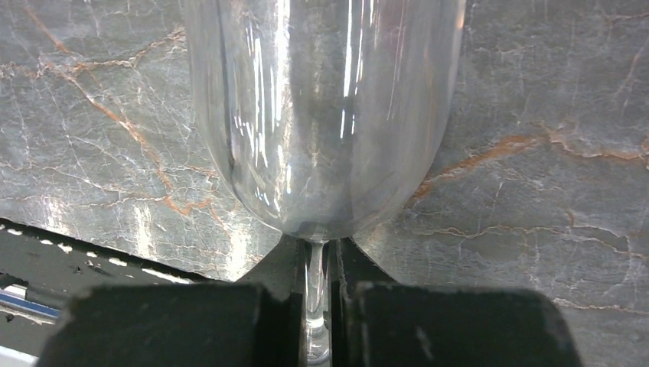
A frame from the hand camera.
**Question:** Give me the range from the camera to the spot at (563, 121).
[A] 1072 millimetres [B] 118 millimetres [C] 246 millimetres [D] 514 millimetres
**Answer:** B

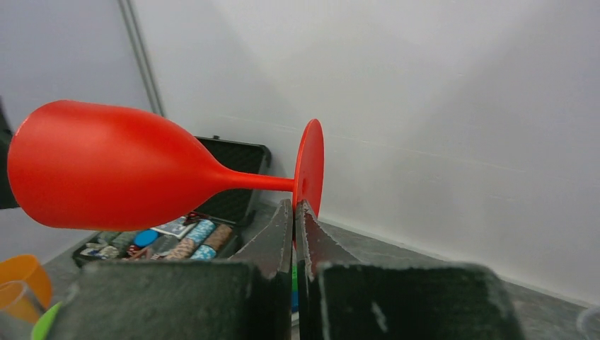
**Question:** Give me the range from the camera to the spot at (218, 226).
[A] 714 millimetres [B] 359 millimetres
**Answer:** A

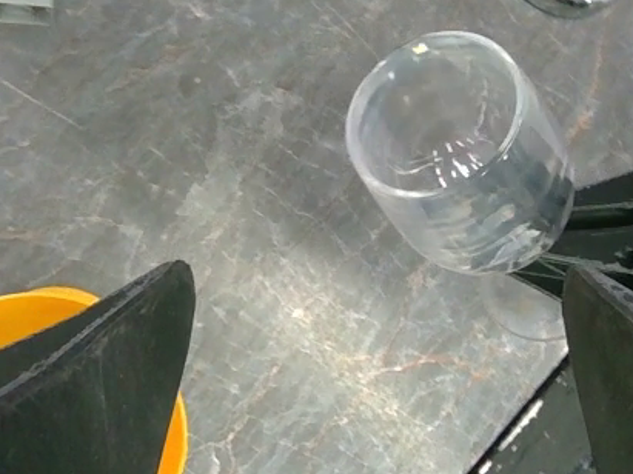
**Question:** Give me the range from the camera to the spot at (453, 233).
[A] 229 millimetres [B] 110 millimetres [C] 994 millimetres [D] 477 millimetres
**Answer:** A

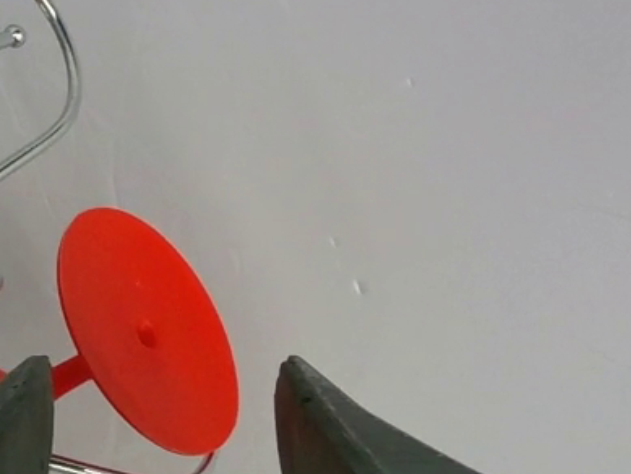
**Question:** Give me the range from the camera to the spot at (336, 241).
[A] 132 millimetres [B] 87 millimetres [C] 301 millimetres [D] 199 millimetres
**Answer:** C

